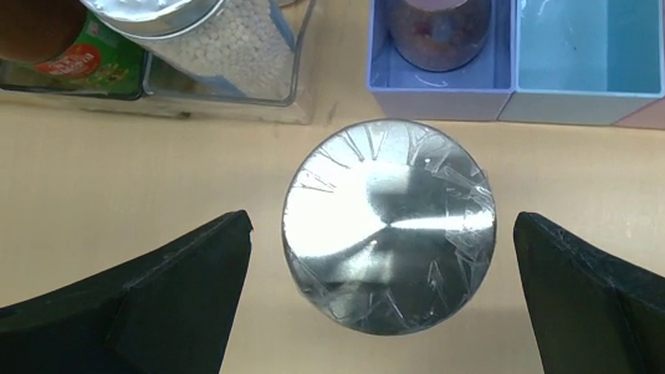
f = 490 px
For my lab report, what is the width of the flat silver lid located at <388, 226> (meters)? 0.066
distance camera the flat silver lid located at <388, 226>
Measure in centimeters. 15.0
